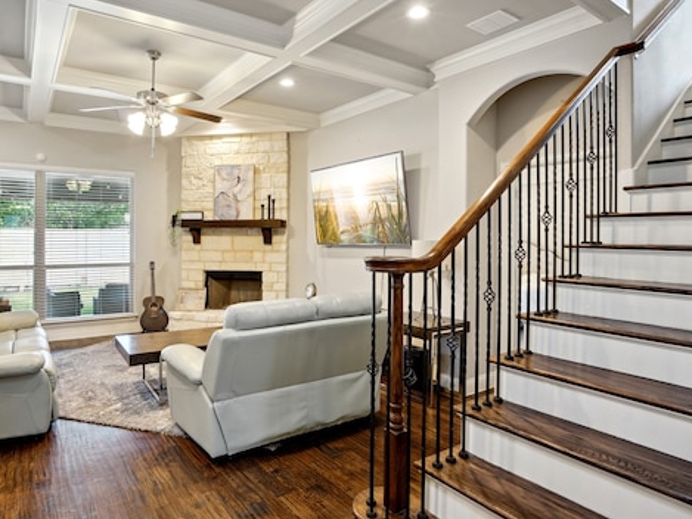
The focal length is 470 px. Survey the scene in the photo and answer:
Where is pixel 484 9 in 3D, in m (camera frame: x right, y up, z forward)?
(0.99, 1.80, 3.31)

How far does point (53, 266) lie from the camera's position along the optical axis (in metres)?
6.09

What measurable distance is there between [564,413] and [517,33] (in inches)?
117

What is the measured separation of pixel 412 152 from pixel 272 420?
10.2 ft

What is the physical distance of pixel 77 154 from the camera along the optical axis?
20.1ft

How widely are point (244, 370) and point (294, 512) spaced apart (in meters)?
0.82

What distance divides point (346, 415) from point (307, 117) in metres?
4.00

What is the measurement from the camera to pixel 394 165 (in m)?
4.82

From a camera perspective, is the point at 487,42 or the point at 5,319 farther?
the point at 5,319

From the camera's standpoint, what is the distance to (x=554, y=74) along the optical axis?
13.1 ft

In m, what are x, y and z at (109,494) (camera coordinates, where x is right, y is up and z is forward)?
(-1.30, -1.29, 2.55)

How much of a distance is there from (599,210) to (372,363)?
2193 millimetres

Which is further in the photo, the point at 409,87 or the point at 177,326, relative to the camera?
the point at 177,326

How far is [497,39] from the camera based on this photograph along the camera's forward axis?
380 centimetres

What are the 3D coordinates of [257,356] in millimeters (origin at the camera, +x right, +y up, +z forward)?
(-545, -586, 2840)

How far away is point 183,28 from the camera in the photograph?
3.25 meters

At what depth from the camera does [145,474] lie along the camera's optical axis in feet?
9.12

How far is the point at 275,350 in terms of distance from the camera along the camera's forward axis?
2.89 metres

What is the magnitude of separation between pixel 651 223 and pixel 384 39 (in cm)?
242

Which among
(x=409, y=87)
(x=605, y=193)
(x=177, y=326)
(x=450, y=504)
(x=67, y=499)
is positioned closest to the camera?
(x=450, y=504)

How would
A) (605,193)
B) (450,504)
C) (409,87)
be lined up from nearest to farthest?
1. (450,504)
2. (605,193)
3. (409,87)

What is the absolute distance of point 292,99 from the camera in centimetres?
539

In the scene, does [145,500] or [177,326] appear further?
[177,326]
